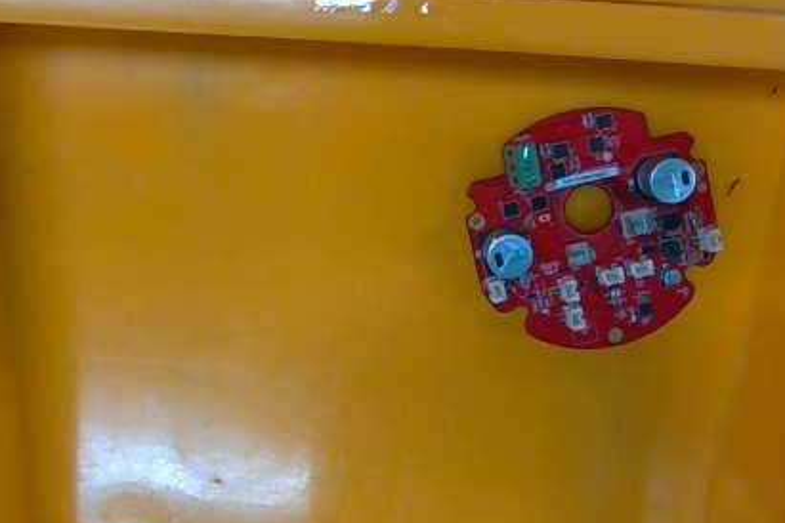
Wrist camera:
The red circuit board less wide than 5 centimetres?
no

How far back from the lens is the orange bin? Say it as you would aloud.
twenty-one centimetres

